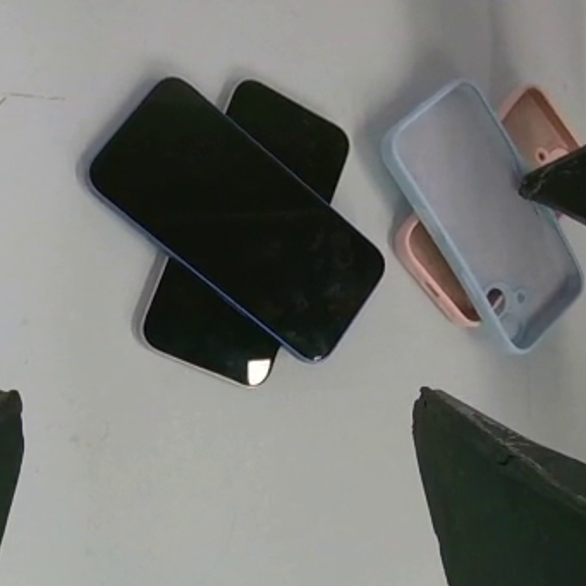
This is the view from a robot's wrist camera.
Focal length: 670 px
Measured left/right from the fingertips, the light blue case seen at column 451, row 157 sits 5.1in to the right.
Measured left/right from the fingertips, the salmon-pink phone case seen at column 542, row 136 sits 8.0in to the right.
The forward distance from the fingertips along the gripper's pointing direction to the salmon-pink phone case seen at column 542, row 136 is 11.1in.
